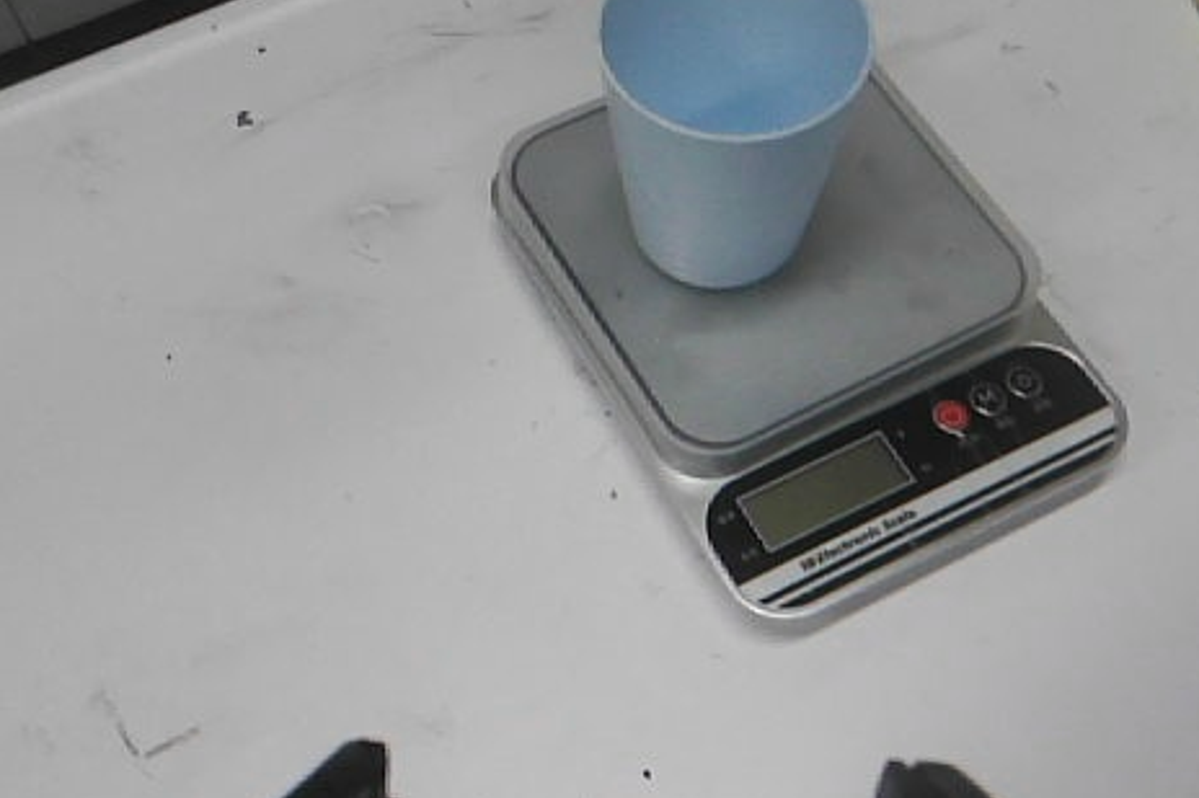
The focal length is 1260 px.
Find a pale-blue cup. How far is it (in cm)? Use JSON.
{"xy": [737, 83], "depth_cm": 39.8}
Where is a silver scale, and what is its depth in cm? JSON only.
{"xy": [856, 414], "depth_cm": 41.3}
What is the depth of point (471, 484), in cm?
42.4
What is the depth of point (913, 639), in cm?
40.3
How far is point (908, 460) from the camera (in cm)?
40.7
